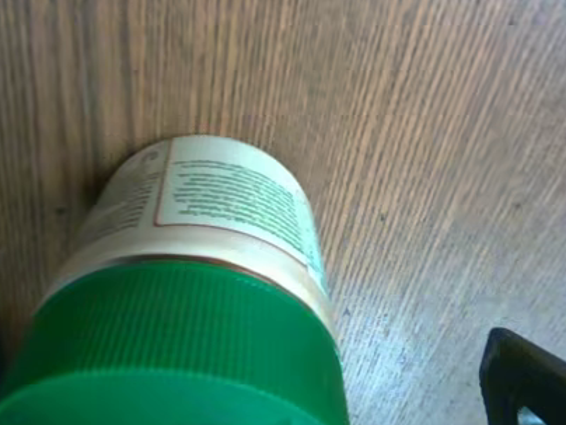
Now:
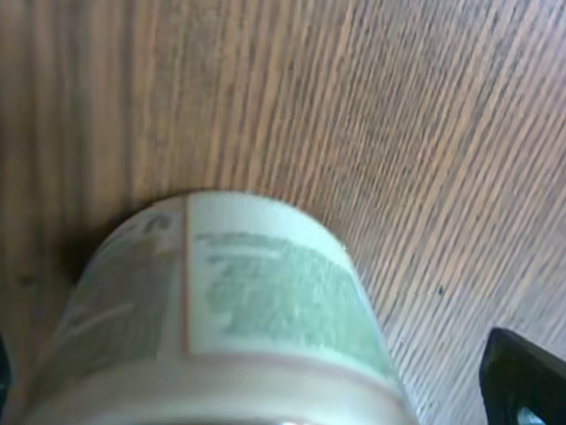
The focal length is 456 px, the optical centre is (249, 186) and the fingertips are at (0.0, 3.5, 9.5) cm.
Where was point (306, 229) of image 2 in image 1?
[259, 161]
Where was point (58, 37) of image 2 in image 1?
[74, 24]
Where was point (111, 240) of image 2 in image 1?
[118, 171]
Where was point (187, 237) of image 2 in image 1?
[167, 163]
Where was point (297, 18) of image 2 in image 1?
[248, 2]
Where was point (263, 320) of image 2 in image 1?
[208, 208]
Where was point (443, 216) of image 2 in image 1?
[377, 154]
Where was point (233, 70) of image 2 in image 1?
[203, 43]
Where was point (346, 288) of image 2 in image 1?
[282, 199]
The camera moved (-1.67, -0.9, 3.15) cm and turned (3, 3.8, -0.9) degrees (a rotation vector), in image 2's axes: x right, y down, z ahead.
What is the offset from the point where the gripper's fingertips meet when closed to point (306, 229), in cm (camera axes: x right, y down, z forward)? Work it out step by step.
In image 1: (259, 161)
Lens distortion: small
With the camera's turn undone = (259, 161) rotated by (-3, -3.8, 0.9) degrees = (229, 185)
Parallax in x = 229 - 306 = -77 px
Pixels from centre = 229 - 249 = -20 px
Depth = (focal length * move right - pixels from centre * move ahead) / parallax = (456 * (-1.67) - (-20) * 3.15) / (-77) = (-761.52 - (-63)) / (-77) = -698.52 / (-77) = 9.1 cm
Right of the camera = (x - centre x) * depth / focal length = (306 - 249) * 9.1 / 456 = 1.1 cm
Down from the camera = (y - centre y) * depth / focal length = (229 - 186) * 9.1 / 456 = 0.9 cm
From the fingertips = (right, down, depth) - fingertips = (1.1, 0.9, 9.1) - (0.0, 3.5, 9.5) = (1.1, -2.6, -0.4) cm
Would the fingertips close on that exact spot? no
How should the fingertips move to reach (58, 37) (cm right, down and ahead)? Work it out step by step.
In image 1: (74, 24)
Lens distortion: small
With the camera's turn undone = (74, 24) rotated by (-3, -3.8, 0.9) degrees = (44, 43)
Parallax in x = 44 - 58 = -14 px
Pixels from centre = 44 - 249 = -205 px
Depth = (focal length * move right - pixels from centre * move ahead) / parallax = (456 * (-1.67) - (-205) * 3.15) / (-14) = (-761.52 - (-645.75)) / (-14) = -115.77 / (-14) = 8.3 cm
Right of the camera = (x - centre x) * depth / focal length = (58 - 249) * 8.3 / 456 = -3.5 cm
Down from the camera = (y - centre y) * depth / focal length = (37 - 186) * 8.3 / 456 = -2.7 cm
From the fingertips = (right, down, depth) - fingertips = (-3.5, -2.7, 8.3) - (0.0, 3.5, 9.5) = (-3.5, -6.2, -1.2) cm
Would the fingertips close on that exact spot? no
